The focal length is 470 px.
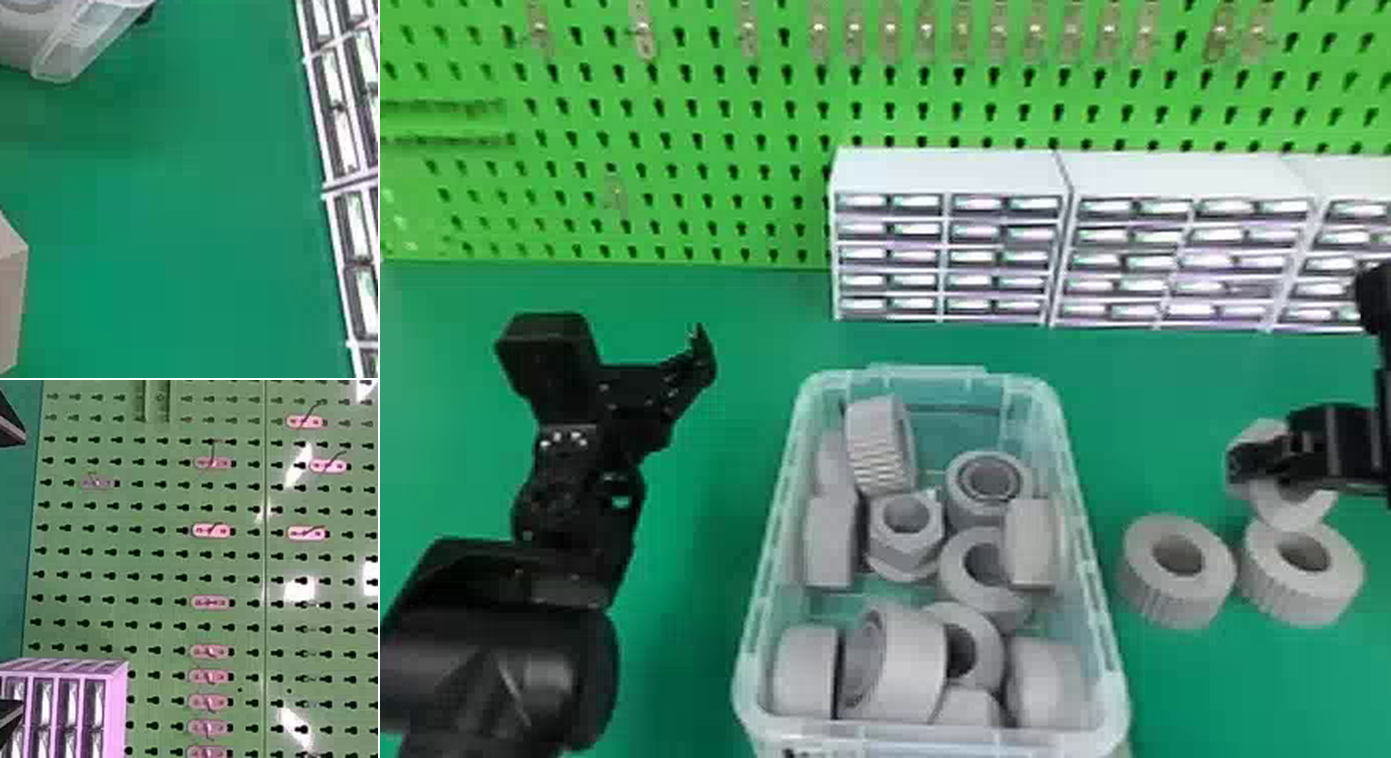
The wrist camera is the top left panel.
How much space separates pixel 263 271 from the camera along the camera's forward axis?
0.48 meters

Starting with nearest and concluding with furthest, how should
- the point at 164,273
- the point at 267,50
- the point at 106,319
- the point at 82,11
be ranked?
the point at 82,11, the point at 106,319, the point at 164,273, the point at 267,50

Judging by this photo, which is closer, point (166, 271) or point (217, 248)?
point (166, 271)

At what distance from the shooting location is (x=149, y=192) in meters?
0.42

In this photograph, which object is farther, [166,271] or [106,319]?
[166,271]

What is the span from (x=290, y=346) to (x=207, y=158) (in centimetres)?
20.3

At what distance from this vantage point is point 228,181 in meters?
0.48

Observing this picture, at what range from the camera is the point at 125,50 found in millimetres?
444

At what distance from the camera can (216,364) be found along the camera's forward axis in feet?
1.35

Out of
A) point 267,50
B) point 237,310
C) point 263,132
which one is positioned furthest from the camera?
point 267,50

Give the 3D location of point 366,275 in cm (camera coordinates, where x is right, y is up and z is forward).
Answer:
(17.7, -8.9, 50.7)

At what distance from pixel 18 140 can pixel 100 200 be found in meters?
0.08

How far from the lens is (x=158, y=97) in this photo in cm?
45.3

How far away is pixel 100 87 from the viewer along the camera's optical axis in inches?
16.28

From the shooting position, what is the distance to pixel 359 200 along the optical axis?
524 millimetres

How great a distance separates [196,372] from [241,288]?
0.306 feet

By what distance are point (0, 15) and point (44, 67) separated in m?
0.07

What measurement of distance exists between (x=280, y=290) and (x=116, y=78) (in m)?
0.27

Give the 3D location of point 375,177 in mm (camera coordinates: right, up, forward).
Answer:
(189, 12, 521)

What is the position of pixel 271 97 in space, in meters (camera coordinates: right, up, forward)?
(0.091, 0.104, 0.557)

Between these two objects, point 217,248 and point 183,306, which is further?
point 217,248

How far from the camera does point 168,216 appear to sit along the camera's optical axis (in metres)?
0.42

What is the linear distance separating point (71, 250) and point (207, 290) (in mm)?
137
